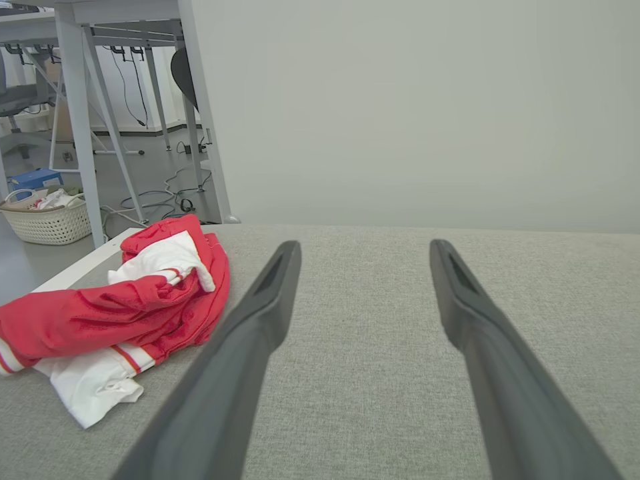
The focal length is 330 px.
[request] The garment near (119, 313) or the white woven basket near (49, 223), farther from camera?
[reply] white woven basket
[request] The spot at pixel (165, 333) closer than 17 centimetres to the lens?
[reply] No
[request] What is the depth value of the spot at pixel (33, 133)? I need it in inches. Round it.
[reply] 88
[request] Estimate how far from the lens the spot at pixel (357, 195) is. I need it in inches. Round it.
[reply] 28
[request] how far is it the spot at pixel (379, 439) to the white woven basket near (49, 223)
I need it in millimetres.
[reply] 1415
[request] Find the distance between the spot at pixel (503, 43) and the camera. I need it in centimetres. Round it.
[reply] 51
